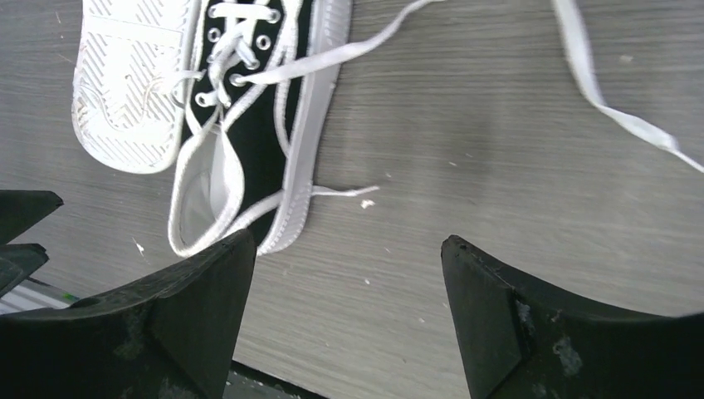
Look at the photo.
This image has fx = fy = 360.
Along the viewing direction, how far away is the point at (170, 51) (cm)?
23.9 centimeters
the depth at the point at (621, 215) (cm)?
20.1 centimeters
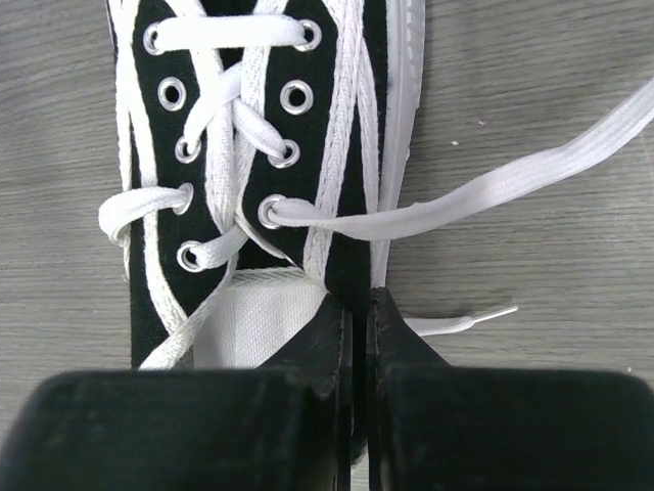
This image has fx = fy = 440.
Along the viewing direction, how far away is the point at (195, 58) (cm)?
11.9 centimeters
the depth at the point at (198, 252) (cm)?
11.7 centimeters
